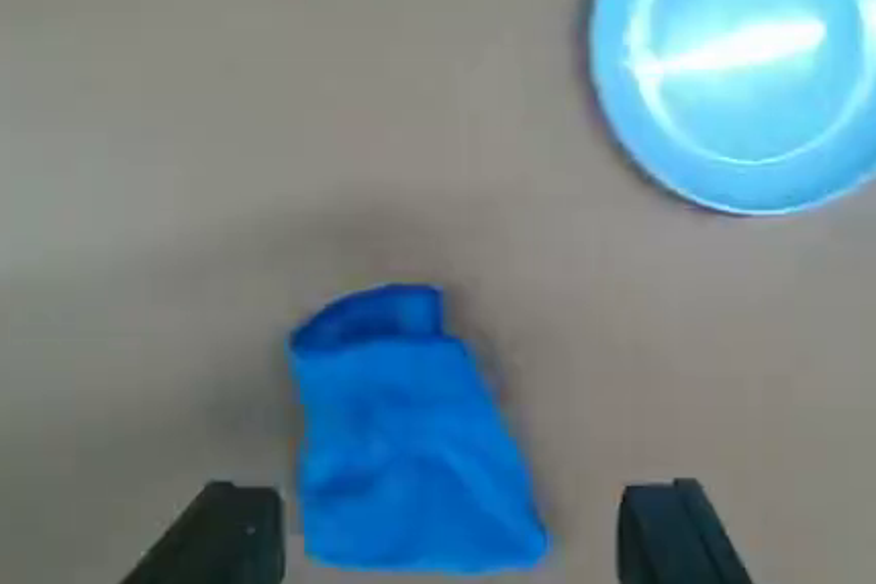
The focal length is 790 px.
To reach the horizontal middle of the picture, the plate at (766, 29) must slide left.
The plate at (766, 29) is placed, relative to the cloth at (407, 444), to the right in this shot.
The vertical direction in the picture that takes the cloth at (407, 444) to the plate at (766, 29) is up.
